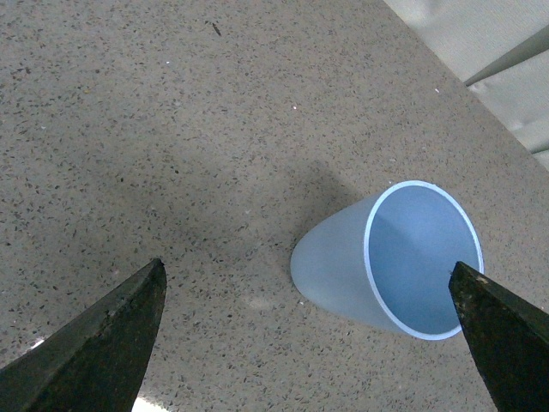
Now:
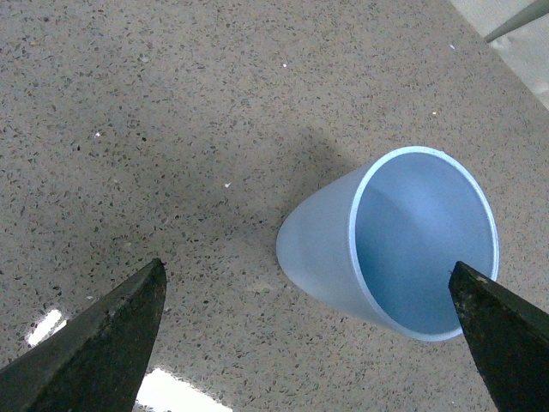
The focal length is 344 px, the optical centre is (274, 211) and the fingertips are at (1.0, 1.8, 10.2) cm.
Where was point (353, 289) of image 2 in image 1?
[368, 298]
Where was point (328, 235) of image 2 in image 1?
[344, 253]
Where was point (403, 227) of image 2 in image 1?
[403, 247]
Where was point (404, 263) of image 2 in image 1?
[405, 278]
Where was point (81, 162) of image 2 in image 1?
[124, 192]
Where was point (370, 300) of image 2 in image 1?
[382, 307]
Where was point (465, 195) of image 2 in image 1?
[454, 221]
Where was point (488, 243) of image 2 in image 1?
[475, 262]
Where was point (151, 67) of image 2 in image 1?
[183, 110]
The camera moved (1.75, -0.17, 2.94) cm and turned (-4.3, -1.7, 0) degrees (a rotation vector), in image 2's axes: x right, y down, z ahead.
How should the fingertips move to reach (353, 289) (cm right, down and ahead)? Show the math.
In image 1: (368, 298)
Lens distortion: small
Corrected for the turn = (368, 298) rotated by (4.3, 1.7, 0) degrees = (377, 272)
Shift in x = 377 - 353 = 24 px
Pixels from centre = 377 - 274 = 103 px
Depth = (focal length · move right - pixels from centre · move ahead) / shift = (344 · 1.75 - 103 · 2.94) / 24 = (602 - 302.82) / 24 = 299.18 / 24 = 12.5 cm
Right of the camera = (x - centre x) · depth / focal length = (353 - 274) · 12.5 / 344 = 2.9 cm
Down from the camera = (y - centre y) · depth / focal length = (289 - 211) · 12.5 / 344 = 2.8 cm
From the fingertips = (right, down, depth) - fingertips = (2.9, 2.8, 12.5) - (1.0, 1.8, 10.2) = (1.9, 1.0, 2.3) cm
Is that point where the fingertips would close? no
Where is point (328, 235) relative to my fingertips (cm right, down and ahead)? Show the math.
In image 1: (344, 253)
Lens distortion: small
Corrected for the turn = (344, 253) rotated by (4.3, 1.7, 0) degrees = (354, 227)
Shift in x = 354 - 328 = 26 px
Pixels from centre = 354 - 274 = 80 px
Depth = (focal length · move right - pixels from centre · move ahead) / shift = (344 · 1.75 - 80 · 2.94) / 26 = (602 - 235.2) / 26 = 366.8 / 26 = 14.1 cm
Right of the camera = (x - centre x) · depth / focal length = (328 - 274) · 14.1 / 344 = 2.2 cm
Down from the camera = (y - centre y) · depth / focal length = (235 - 211) · 14.1 / 344 = 1.0 cm
From the fingertips = (right, down, depth) - fingertips = (2.2, 1.0, 14.1) - (1.0, 1.8, 10.2) = (1.2, -0.8, 3.9) cm
Is that point where the fingertips would close? no
